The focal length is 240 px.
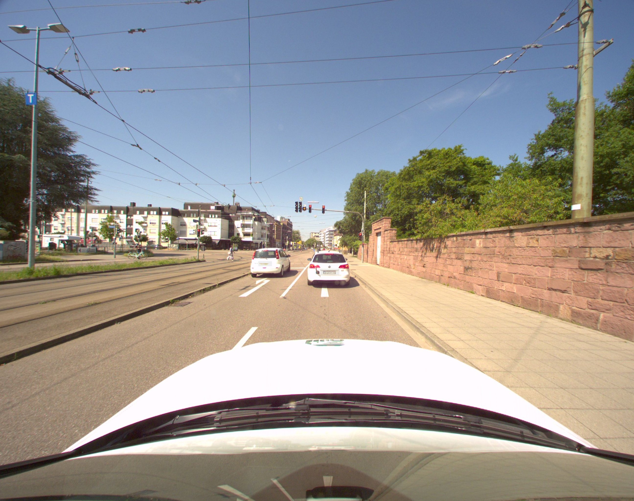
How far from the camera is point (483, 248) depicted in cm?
697

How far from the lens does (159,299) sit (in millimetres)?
6643

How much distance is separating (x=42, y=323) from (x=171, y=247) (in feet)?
243

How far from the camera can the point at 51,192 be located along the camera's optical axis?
2625 cm

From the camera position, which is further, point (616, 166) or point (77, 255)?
point (77, 255)

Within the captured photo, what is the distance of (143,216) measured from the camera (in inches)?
2826

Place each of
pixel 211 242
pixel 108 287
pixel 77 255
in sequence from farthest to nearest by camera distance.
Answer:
pixel 211 242, pixel 77 255, pixel 108 287

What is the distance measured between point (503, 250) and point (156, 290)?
10790 millimetres

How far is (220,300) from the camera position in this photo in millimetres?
7142

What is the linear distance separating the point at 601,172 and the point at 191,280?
25696 mm

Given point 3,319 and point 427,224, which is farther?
point 427,224

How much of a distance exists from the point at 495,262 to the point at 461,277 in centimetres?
174

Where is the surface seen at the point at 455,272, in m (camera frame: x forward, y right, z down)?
(8.42, 4.76, 0.81)

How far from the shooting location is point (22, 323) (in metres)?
4.61

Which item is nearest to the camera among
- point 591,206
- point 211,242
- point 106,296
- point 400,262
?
point 106,296

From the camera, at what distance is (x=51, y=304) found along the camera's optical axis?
5813 millimetres

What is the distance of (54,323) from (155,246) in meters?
64.2

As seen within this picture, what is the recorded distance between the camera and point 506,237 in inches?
240

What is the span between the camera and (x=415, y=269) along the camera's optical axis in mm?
12117

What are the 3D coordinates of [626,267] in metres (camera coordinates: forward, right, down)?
(3.67, 4.71, 0.28)

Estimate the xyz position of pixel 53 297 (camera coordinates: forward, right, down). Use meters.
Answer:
(6.73, -7.59, 1.34)

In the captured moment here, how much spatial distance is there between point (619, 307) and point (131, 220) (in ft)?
306
